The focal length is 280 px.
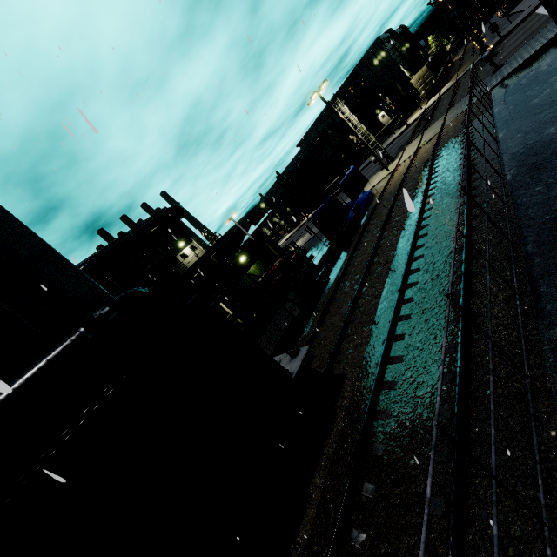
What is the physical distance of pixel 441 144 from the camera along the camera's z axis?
62.2 ft

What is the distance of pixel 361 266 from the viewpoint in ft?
46.3

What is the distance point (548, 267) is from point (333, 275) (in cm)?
1136

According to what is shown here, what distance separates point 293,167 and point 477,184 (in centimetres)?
5186

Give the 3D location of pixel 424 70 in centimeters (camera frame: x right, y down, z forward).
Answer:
(2140, -3059, 4088)

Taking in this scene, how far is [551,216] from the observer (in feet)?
24.0

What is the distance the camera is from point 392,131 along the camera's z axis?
50.7 meters

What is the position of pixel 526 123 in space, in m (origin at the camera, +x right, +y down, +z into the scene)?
(10.51, -6.59, 11.82)

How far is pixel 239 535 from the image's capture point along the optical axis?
5707mm

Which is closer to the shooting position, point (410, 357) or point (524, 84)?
point (410, 357)

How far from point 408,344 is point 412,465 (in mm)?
3027

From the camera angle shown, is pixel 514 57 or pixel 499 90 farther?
pixel 514 57

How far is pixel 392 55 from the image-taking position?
218 feet

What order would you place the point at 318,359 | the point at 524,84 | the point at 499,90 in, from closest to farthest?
the point at 318,359, the point at 524,84, the point at 499,90

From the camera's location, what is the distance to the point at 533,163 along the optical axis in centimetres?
942

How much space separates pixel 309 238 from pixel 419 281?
92.1 ft

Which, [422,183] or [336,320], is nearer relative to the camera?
[336,320]

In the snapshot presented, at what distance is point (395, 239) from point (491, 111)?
10.5 metres

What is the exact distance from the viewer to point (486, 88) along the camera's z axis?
20.6 m

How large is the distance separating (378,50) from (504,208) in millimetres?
75851

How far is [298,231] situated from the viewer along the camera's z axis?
2313 inches

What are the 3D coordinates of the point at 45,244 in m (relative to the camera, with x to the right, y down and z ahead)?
(-8.47, -1.22, 10.13)

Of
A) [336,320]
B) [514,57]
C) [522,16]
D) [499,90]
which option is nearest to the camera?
[336,320]
